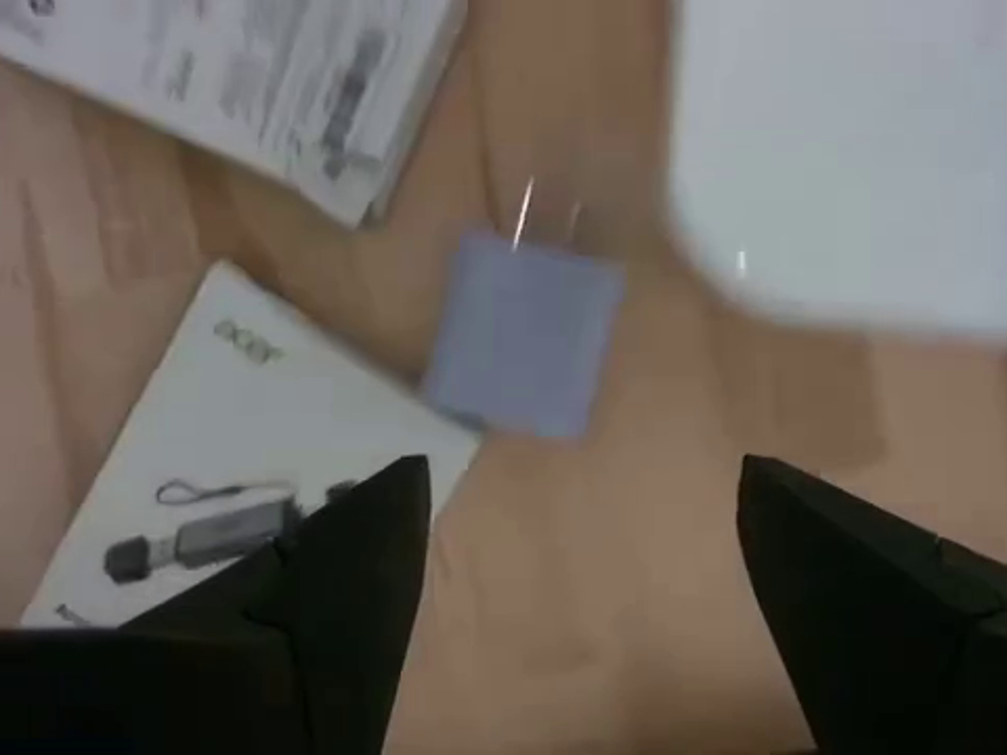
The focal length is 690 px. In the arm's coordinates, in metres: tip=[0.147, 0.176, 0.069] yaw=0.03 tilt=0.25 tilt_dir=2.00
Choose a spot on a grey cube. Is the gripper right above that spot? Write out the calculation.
Grey cube: at (525, 332)
Spot straight below the gripper: (600, 407)
Gap right in the picture ≈ -0.020 m
Gap up in the picture ≈ 0.021 m
Picture right, in the arm's axes = (cos(yaw), sin(yaw)) = (cos(0.03), sin(0.03)) = (1.000, 0.030)
Picture up, in the arm's axes = (-sin(yaw), cos(yaw)) = (-0.030, 1.000)
Move = gap right · picture right + gap up · picture up = -0.020 · (1.000, 0.030) + 0.021 · (-0.030, 1.000) = (-0.021, 0.020) m
New position = tip + move = (0.147, 0.176) + (-0.021, 0.020) = (0.126, 0.196) m
Distance to move = √((-0.021)² + 0.020²) = 0.029 m
Lined up (within 0.02 m)? 0.029 ≥ 0.02, so no
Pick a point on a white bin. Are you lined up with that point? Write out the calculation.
White bin: at (955, 168)
Spot straight below the gripper: (600, 407)
Gap right in the picture ≈ 0.092 m
Gap up in the picture ≈ 0.064 m
Picture right, in the arm's axes = (cos(yaw), sin(yaw)) = (cos(0.03), sin(0.03)) = (1.000, 0.030)
Picture up, in the arm's axes = (-sin(yaw), cos(yaw)) = (-0.030, 1.000)
Move = gap right · picture right + gap up · picture up = 0.092 · (1.000, 0.030) + 0.064 · (-0.030, 1.000) = (0.090, 0.067) m
New position = tip + move = (0.147, 0.176) + (0.090, 0.067) = (0.237, 0.243) m
Distance to move = √(0.090² + 0.067²) = 0.112 m
Lined up (within 0.02 m)? 0.112 ≥ 0.02, so no
